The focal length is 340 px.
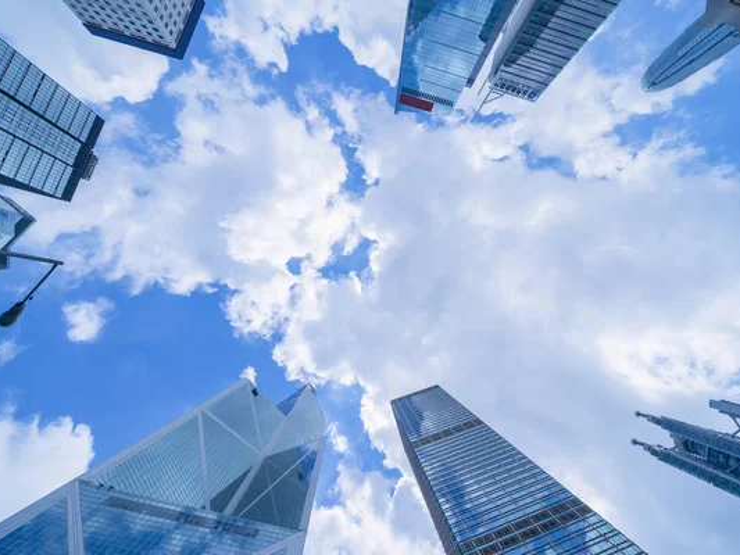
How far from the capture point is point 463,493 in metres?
75.7

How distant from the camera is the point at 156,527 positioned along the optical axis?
2321 inches

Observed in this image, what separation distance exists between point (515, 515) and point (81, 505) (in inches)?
2969

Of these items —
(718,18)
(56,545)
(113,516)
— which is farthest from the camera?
(113,516)

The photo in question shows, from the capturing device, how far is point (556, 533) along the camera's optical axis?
5977 cm

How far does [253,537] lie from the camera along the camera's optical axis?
215 feet

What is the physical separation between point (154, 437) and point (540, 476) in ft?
292

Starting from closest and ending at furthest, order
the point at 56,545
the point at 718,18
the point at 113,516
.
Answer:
the point at 718,18, the point at 56,545, the point at 113,516

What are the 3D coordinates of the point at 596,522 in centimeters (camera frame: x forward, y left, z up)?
(6142, -4169, -4479)

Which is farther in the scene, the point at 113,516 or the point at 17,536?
the point at 113,516

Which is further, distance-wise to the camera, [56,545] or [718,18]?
[56,545]

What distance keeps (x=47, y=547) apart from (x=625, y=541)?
3407 inches

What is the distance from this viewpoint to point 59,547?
47.2 meters

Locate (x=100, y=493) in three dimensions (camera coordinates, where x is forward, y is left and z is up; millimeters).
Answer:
(60715, 46678, -37537)

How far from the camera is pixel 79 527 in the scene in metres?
51.2

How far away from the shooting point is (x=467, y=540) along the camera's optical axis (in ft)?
205

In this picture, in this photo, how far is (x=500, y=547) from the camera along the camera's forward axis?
194 ft

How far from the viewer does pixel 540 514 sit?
64.7 metres

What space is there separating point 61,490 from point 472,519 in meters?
73.0

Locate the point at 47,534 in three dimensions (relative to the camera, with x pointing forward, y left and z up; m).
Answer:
(48.36, 44.32, -35.53)

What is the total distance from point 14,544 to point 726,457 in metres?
123

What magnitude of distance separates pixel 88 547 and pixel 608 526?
83.9 m

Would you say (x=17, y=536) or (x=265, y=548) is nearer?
(x=17, y=536)
